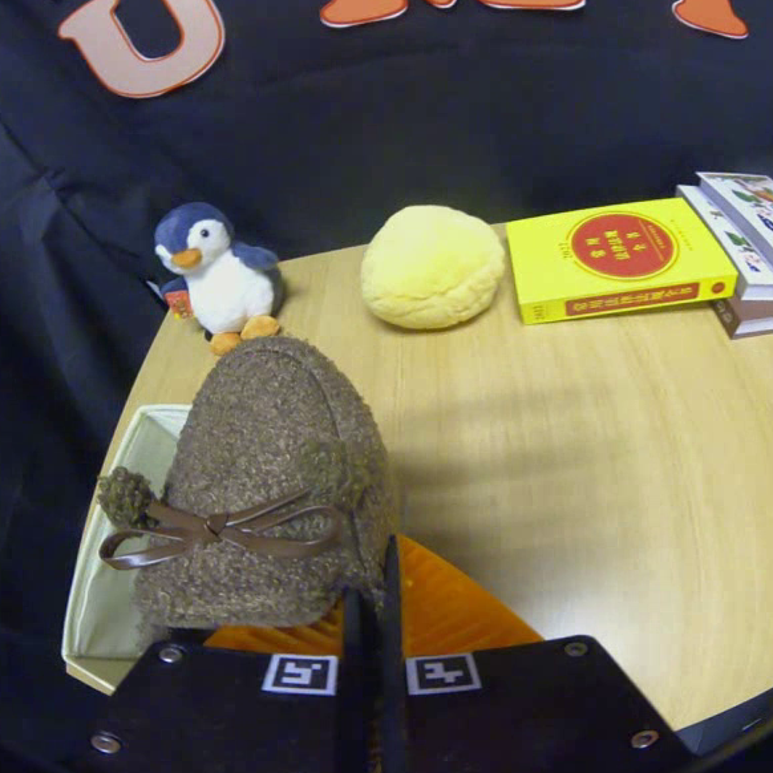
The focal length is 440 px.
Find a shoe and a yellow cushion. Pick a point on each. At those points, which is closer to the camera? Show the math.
Shoe: pixel (266, 486), depth ≈ 12.7 cm
Yellow cushion: pixel (432, 264), depth ≈ 45.0 cm
Depths: 12.7 < 45.0
Closer to the camera: shoe
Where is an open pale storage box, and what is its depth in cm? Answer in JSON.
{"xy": [108, 620], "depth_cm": 24.1}
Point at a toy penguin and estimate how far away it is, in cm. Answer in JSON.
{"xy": [218, 275], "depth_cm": 53.6}
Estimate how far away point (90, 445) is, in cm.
90.0
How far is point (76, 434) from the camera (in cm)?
86.6
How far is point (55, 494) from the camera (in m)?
0.747
